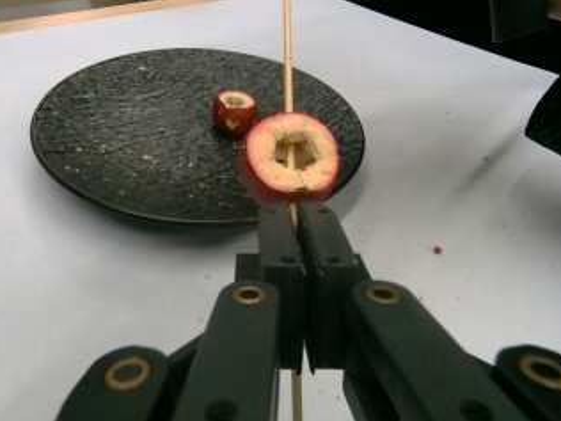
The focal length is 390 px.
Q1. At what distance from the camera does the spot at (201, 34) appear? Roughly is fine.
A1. It's 41 cm away.

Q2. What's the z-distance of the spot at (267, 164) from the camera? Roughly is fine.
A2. That's 12 cm.

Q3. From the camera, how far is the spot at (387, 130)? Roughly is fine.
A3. Around 32 cm.

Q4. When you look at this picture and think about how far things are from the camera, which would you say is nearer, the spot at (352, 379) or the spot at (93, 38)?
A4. The spot at (352, 379) is nearer.

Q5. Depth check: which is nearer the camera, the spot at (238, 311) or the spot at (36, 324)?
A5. I'd say the spot at (238, 311).

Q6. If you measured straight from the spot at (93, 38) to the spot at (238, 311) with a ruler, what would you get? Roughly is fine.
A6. Around 39 cm, point to point.

